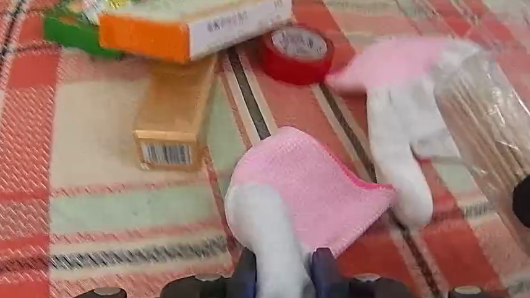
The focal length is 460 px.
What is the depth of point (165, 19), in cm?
22.2
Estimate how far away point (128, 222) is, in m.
0.194
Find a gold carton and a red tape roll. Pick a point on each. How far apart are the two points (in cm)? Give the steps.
Gold carton: at (173, 124), depth ~ 20.9 cm
Red tape roll: at (298, 53), depth ~ 27.9 cm
Offset in the image plane ~ 7.6 cm
Depth offset = 27.9 - 20.9 = 7.0 cm
Straight-line distance = sqrt(offset in the image plane**2 + depth offset**2) = sqrt(7.6**2 + 7.0**2) = 10.3 cm
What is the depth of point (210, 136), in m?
0.239
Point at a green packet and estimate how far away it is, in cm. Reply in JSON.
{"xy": [77, 25], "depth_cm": 26.1}
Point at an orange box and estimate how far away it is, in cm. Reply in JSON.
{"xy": [195, 25], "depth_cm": 22.0}
